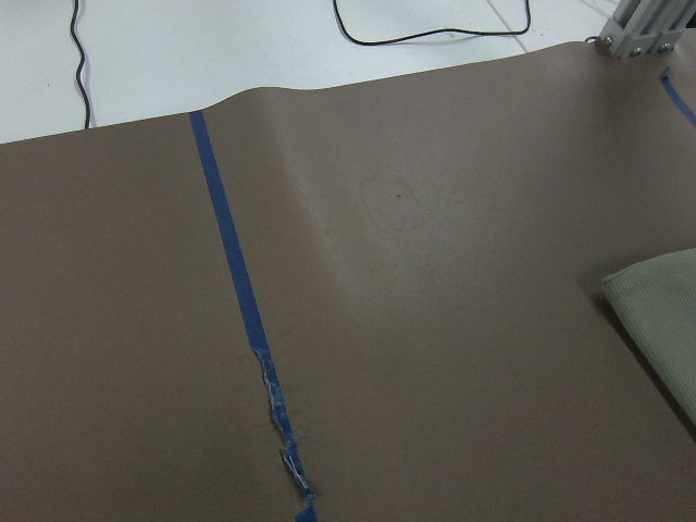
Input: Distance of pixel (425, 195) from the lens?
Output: 14.2 inches
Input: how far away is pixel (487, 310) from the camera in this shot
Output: 12.6 inches
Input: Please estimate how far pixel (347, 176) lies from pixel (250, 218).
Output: 3.0 inches
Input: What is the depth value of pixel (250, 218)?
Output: 13.3 inches
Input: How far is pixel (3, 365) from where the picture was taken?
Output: 10.9 inches
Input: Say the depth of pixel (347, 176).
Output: 14.3 inches
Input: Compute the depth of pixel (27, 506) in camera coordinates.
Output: 9.6 inches
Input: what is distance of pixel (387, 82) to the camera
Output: 16.4 inches
